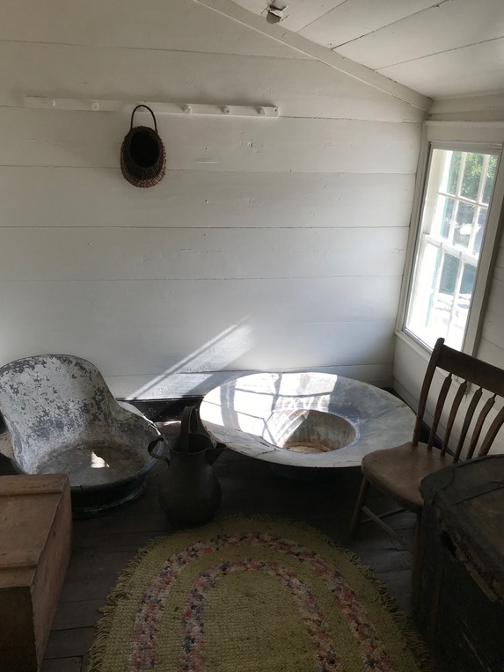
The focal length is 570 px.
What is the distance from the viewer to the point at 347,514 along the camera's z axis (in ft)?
8.49

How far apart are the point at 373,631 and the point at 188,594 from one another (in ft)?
2.21

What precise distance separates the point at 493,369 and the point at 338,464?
2.35 ft

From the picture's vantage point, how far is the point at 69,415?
9.79 ft

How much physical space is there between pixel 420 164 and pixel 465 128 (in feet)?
1.52

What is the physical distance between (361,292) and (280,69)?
50.2 inches

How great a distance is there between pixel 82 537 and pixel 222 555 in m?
0.61

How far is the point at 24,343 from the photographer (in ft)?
10.2

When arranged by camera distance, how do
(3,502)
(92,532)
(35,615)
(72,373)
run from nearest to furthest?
(35,615)
(3,502)
(92,532)
(72,373)

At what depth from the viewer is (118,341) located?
10.5ft

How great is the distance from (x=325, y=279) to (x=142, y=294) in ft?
3.39

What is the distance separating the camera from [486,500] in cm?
166

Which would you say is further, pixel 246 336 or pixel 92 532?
pixel 246 336

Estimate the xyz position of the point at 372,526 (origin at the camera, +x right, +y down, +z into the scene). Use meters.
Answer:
(0.53, 0.84, 2.51)

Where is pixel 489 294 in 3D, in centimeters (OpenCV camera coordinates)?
(103, -18, 248)

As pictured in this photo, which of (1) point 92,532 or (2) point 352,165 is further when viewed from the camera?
(2) point 352,165

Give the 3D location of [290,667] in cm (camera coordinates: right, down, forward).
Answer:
(13, 107, 184)

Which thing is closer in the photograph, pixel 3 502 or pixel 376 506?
pixel 3 502

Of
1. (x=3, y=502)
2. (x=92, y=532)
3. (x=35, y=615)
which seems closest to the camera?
(x=35, y=615)

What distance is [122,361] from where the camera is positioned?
3252mm

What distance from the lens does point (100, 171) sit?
2864mm

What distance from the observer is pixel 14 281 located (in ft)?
9.81

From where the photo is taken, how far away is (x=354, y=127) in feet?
9.87
